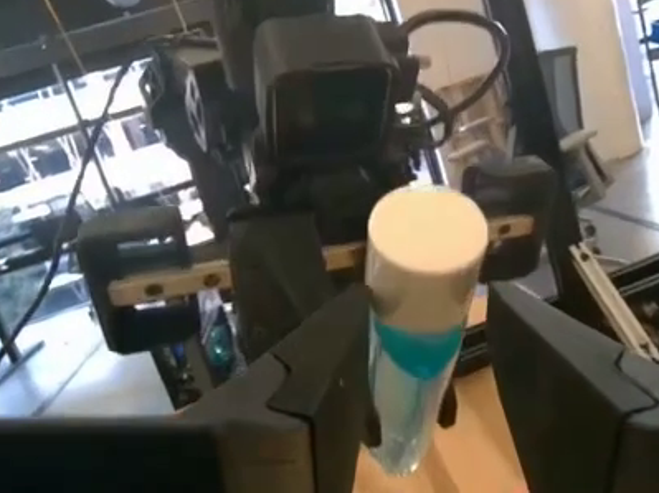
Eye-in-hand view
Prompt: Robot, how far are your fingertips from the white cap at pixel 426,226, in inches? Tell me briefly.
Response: 0.7in, roughly.

